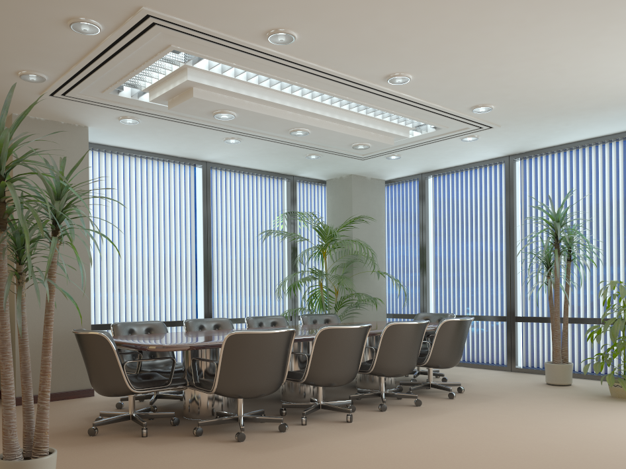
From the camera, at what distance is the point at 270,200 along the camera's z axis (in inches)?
366

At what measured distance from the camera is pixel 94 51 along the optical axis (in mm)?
4691

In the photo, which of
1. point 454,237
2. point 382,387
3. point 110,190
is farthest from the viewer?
point 454,237

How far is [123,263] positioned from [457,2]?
5.30 metres

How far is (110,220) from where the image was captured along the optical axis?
24.8 feet

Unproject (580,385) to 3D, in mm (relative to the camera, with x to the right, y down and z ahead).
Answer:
(3189, 1793, 6846)

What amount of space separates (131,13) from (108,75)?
1.22 metres

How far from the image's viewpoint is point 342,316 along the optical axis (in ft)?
28.6

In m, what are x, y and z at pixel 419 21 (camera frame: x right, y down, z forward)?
(0.75, -1.49, 4.32)

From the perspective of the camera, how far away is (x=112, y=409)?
18.5 feet

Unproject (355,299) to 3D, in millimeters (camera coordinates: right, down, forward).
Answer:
(622, 955, 8471)

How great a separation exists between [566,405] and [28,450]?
490cm

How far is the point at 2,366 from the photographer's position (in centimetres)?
250

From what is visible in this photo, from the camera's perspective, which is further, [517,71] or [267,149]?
[267,149]

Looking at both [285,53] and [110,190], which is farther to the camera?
[110,190]

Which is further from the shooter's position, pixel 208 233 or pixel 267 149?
pixel 208 233

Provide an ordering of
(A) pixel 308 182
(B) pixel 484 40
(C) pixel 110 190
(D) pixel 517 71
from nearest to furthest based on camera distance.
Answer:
1. (B) pixel 484 40
2. (D) pixel 517 71
3. (C) pixel 110 190
4. (A) pixel 308 182

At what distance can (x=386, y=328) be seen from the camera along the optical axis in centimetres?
538

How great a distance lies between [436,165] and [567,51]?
13.5 ft

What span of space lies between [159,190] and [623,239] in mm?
5991

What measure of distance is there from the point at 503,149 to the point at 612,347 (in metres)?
3.00

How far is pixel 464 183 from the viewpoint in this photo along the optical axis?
9016mm

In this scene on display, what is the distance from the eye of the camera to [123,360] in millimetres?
5738
